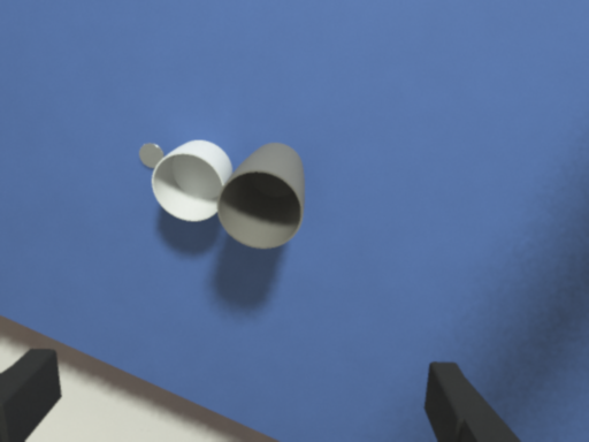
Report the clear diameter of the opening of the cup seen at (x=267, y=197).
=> 5.5 cm
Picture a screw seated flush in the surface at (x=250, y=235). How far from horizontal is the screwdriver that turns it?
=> 2°
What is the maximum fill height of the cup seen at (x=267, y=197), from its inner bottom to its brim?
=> 7.2 cm
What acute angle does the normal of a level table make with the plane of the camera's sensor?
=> 62°
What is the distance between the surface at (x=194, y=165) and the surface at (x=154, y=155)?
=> 3.5 cm
